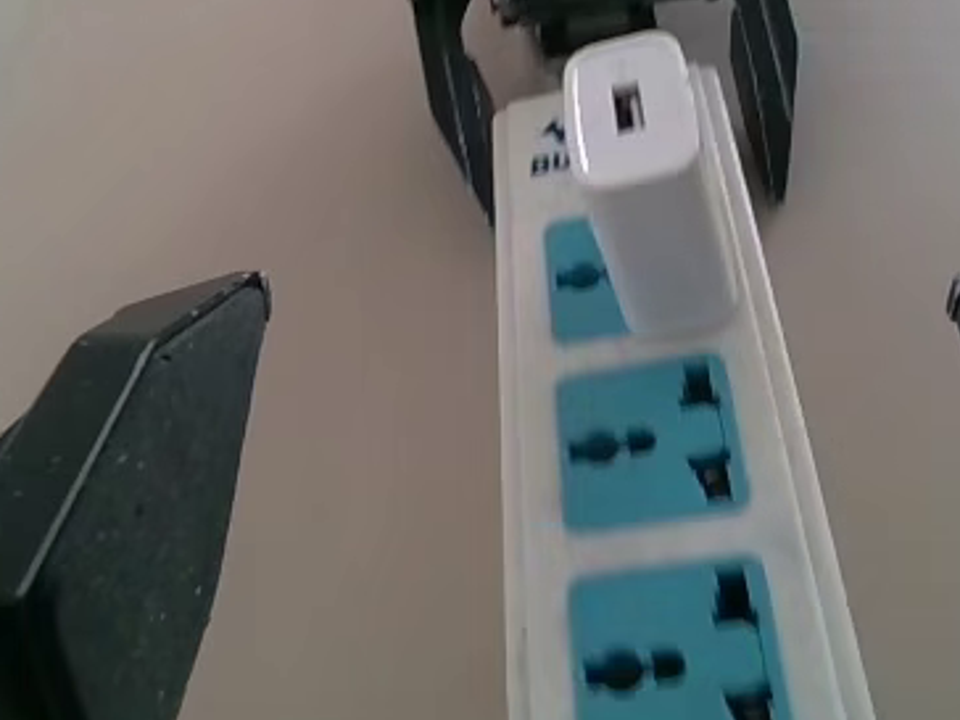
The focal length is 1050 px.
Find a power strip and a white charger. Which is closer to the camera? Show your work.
Power strip: pixel (687, 687), depth ≈ 16.3 cm
White charger: pixel (629, 101), depth ≈ 19.1 cm
Depths: 16.3 < 19.1
Closer to the camera: power strip
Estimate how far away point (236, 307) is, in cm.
9.6
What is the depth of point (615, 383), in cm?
20.2
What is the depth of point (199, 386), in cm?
8.4
